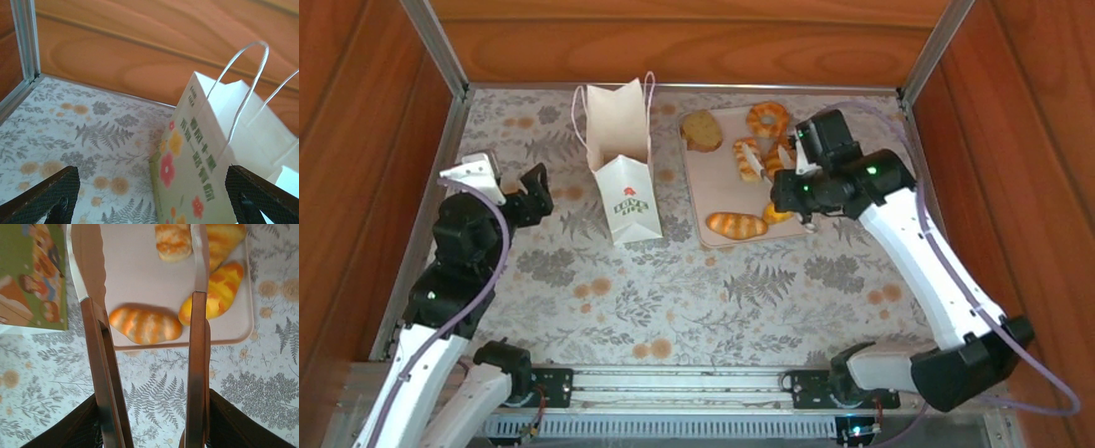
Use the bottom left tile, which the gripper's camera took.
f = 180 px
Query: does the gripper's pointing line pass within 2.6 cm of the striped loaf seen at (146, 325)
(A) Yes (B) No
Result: (B)
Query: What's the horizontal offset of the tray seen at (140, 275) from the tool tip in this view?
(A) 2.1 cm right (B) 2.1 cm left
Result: (B)
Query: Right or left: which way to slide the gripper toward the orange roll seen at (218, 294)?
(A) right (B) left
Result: (A)
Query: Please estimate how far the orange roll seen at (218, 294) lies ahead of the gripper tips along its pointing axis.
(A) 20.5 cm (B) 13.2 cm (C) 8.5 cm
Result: (A)
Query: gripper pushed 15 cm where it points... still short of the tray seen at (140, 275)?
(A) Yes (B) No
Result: (A)
